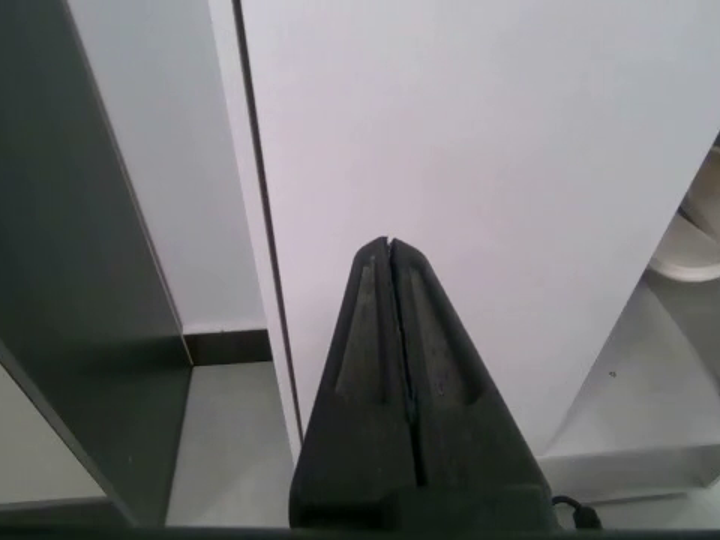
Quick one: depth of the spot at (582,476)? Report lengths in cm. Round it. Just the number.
57
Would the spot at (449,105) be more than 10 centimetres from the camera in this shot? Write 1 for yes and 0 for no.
1
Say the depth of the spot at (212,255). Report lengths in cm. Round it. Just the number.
64
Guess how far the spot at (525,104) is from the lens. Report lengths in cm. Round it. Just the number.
25
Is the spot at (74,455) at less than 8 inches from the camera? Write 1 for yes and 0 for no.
0
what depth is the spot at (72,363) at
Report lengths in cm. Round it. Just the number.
42
